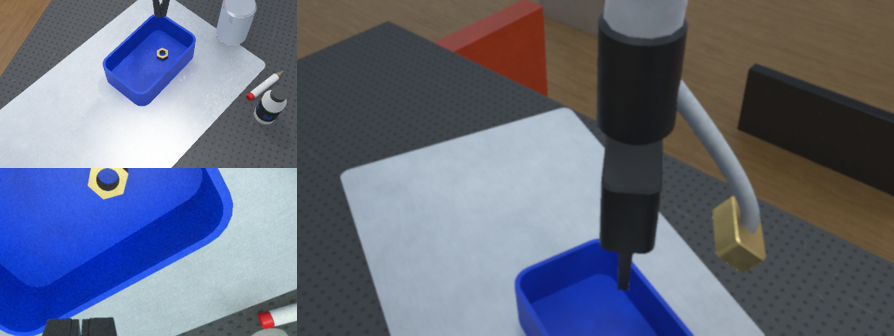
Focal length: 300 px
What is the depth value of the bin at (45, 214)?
235 millimetres.
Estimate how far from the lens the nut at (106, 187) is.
220 millimetres.
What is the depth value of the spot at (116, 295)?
294 millimetres.
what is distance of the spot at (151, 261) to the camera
207 millimetres.
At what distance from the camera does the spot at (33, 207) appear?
231 millimetres.
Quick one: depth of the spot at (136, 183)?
228 millimetres.
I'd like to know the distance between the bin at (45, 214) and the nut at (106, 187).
56 millimetres.
